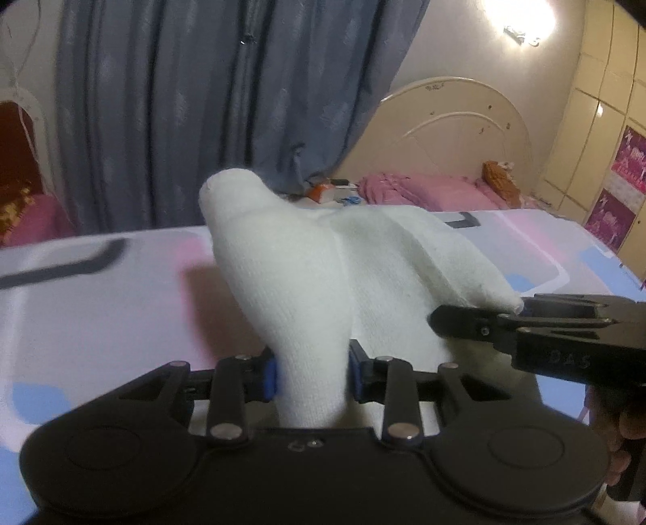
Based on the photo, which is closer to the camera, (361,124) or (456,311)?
(456,311)

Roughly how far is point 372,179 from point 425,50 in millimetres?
694

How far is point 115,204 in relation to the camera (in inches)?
34.66

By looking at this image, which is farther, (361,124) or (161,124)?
(361,124)

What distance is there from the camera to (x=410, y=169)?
137.6 cm

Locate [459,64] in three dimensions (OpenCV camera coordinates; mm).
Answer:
(722, -1053, 1095)

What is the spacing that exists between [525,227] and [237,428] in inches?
25.98

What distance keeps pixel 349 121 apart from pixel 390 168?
38.6cm

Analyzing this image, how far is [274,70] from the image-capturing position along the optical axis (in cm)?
83.8

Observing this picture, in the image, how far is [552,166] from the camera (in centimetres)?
173.4

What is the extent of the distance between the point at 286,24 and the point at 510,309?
1.06 m

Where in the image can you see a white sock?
[291, 258]

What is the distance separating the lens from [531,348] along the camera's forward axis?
0.12 meters

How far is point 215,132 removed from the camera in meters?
0.96

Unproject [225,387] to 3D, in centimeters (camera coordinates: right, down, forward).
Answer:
(-2.6, 3.3, 8.0)

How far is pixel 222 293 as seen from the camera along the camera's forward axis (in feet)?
0.80

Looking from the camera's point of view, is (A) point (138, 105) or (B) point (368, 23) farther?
(B) point (368, 23)

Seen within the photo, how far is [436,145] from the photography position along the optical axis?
133.3cm

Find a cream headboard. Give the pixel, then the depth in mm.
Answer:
(456, 120), 1272 mm
